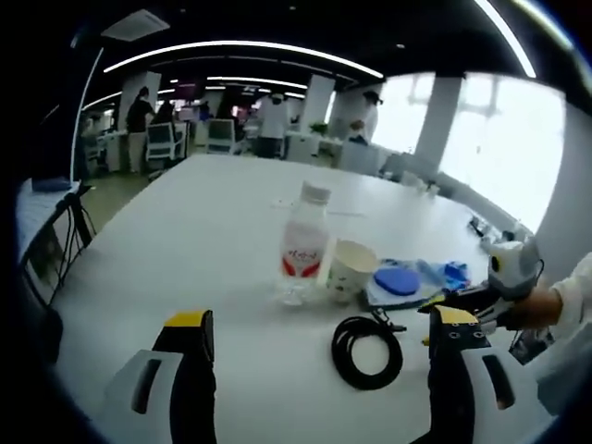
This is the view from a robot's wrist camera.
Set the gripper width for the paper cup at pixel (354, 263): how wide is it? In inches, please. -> approx. 2.2 inches
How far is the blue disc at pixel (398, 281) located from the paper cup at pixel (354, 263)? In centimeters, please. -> approx. 15.0 centimeters
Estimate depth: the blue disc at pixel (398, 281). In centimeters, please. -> approx. 35.2 centimeters
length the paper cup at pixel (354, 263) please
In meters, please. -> approx. 0.095 meters
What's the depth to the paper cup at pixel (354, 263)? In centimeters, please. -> approx. 26.5 centimeters
